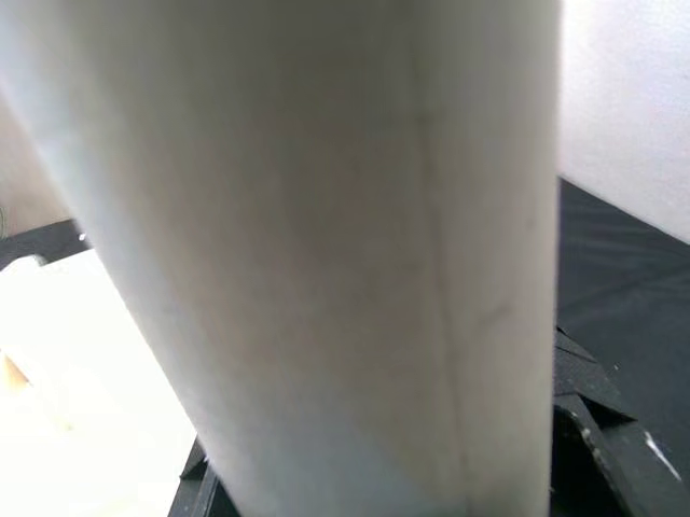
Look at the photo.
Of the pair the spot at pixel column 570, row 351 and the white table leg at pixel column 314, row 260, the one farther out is the spot at pixel column 570, row 351.
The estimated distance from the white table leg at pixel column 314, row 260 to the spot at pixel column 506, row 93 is 2.6 centimetres.
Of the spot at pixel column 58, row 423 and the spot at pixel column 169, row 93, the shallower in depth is the spot at pixel column 169, row 93.
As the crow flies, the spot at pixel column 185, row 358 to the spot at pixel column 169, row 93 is 3.2 centimetres.
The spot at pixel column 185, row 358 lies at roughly 5.5 centimetres from the camera.
